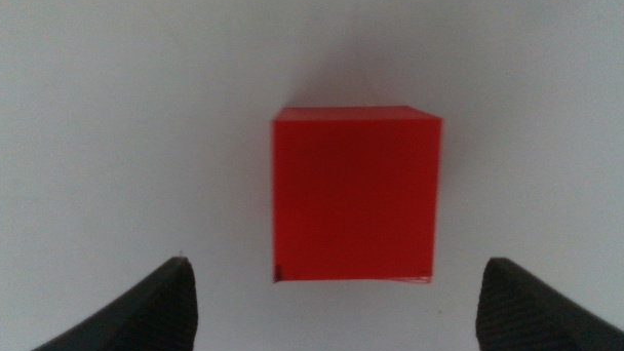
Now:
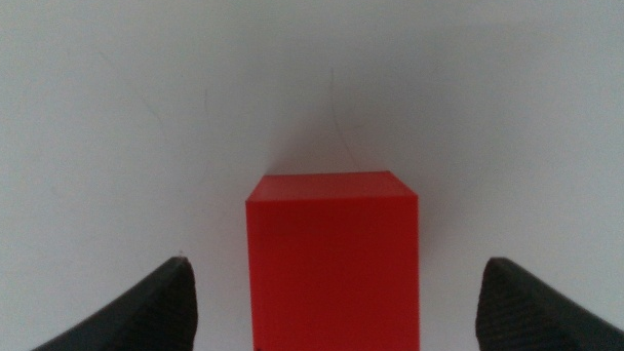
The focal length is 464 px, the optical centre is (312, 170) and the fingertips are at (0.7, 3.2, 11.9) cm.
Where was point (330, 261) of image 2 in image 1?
[351, 179]
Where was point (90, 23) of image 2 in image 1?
out of view
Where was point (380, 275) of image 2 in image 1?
[399, 194]
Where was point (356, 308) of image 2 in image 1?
[374, 226]
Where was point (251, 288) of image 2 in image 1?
[274, 206]
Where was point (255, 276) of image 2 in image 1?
[277, 193]
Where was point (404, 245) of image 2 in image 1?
[425, 166]
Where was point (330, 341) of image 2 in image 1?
[348, 257]
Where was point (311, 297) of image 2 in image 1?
[331, 214]
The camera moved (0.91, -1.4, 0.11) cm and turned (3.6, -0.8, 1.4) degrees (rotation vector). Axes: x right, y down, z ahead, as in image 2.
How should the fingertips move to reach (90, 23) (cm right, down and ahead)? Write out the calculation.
Same point in image 1: out of view, so can't triangulate
Depth by eye ≈ 16.3 cm
Right of the camera = (x − centre x) × depth ÷ focal length = (90 − 312) × 16.3 ÷ 464 = -7.8 cm
Down from the camera = (y − centre y) × depth ÷ focal length = (23 − 170) × 16.3 ÷ 464 = -5.2 cm
From the fingertips = (right, down, depth) − fingertips = (-7.8, -5.2, 16.3) − (0.7, 3.2, 11.9) = (-8.5, -8.4, 4.4) cm
Is that point where the fingertips would close? no
